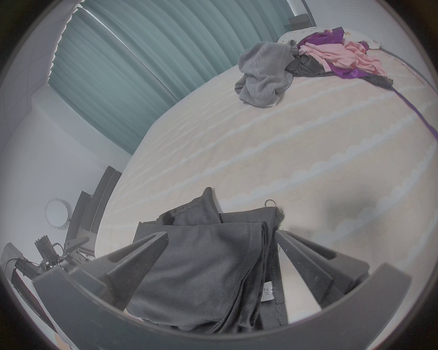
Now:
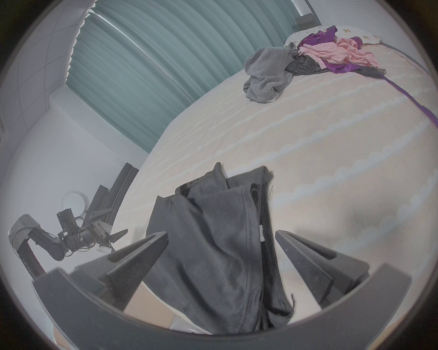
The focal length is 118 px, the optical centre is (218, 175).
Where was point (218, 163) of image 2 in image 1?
[208, 189]
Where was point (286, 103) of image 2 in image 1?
[291, 110]
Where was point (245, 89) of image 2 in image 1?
[237, 90]
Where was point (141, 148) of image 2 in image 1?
[124, 150]
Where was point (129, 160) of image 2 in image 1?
[111, 163]
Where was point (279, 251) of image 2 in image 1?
[289, 309]
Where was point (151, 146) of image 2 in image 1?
[134, 148]
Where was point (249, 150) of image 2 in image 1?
[249, 173]
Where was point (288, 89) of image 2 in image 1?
[290, 92]
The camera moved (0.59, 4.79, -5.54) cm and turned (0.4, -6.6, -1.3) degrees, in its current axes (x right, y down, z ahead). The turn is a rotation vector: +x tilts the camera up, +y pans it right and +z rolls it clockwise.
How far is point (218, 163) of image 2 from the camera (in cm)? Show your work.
In image 1: (208, 189)
Lens distortion: small
With the camera's turn undone = (208, 189) rotated by (-0.4, 6.6, 1.3) degrees = (221, 190)
Disparity in y = 190 - 163 = 27 px
Pixels from centre = 190 - 175 = 15 px
Depth = (focal length × move down - pixels from centre × move ahead) / disparity = (118 × 4.79 - 15 × (-5.54)) / 27 = (565.22 - (-83.1)) / 27 = 648.32 / 27 = 24.0 cm
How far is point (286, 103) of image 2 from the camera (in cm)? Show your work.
In image 1: (291, 110)
Lens distortion: too large to triangulate
Estimated depth ≈ 23.0 cm
